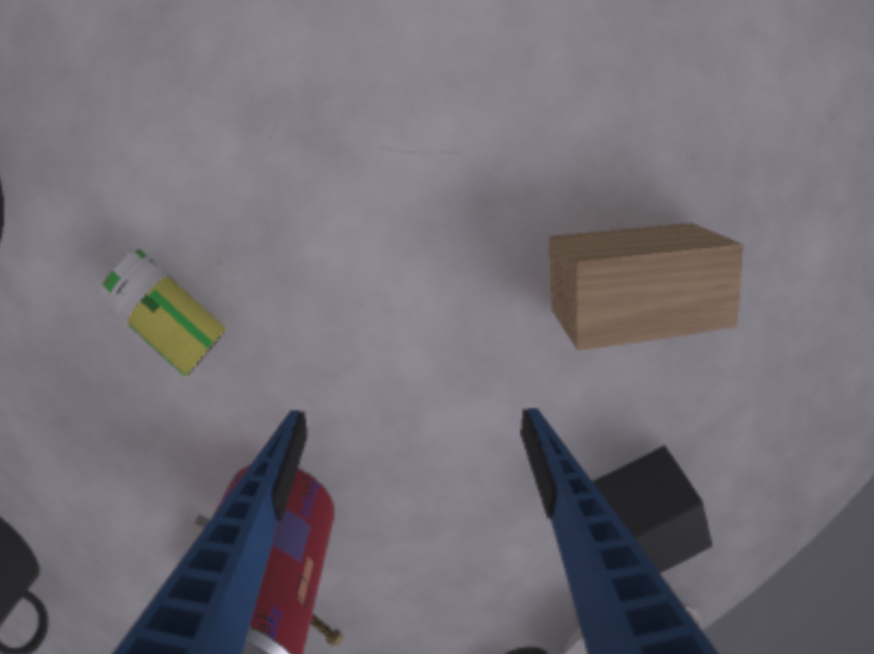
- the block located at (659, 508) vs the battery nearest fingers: battery
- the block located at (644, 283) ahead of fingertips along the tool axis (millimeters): 47
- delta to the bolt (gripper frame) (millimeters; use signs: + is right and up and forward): (-57, -248, +88)
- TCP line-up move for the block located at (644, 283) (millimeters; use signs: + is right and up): (+94, +32)
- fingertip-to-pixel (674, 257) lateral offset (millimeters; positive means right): +106
